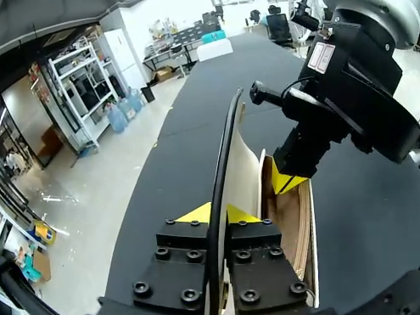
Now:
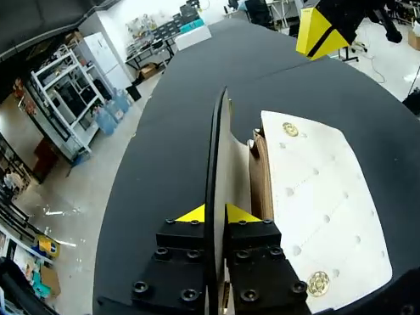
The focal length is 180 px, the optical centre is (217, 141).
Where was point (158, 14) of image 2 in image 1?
[180, 18]
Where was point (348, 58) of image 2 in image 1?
hidden
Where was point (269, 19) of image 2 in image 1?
[288, 36]
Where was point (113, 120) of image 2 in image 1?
[124, 119]
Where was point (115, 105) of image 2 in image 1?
[128, 104]
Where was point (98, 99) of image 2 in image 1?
[111, 96]
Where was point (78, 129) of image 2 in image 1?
[88, 122]
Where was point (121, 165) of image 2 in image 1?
[140, 173]
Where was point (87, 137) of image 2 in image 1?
[97, 132]
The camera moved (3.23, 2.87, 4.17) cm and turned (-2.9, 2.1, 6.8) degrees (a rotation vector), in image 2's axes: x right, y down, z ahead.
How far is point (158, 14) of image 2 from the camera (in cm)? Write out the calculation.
In image 1: (180, 18)
Lens distortion: too large to triangulate
Depth by eye ≈ 416.0 cm
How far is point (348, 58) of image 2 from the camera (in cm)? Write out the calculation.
In image 1: hidden, so can't triangulate
Depth by eye ≈ 161.6 cm
